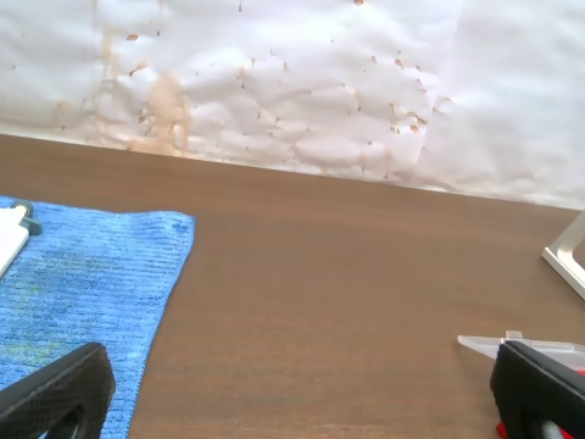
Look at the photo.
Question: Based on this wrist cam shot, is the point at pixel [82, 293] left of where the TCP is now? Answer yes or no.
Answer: yes

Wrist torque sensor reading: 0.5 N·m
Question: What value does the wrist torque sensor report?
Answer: 0.5 N·m

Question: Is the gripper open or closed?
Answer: The gripper is open.

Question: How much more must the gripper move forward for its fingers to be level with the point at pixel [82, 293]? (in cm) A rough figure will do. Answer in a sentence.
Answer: The forward distance from the fingertips along the approach axis to the point at pixel [82, 293] is 19 centimeters.

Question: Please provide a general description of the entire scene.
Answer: A brown surface is seen from above, with a blue cloth on the left and a white object resting partly on it. A white, brown-stained sheet runs along the far side of the surface. At the right edge are a pale angular object and a clear item near something red, and two dark gripper fingers appear in the lower corners.

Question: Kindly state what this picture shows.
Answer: The picture shows a brown surface with a blue cloth and a few partly visible objects, in front of a stained white sheet, viewed between two dark gripper fingers.

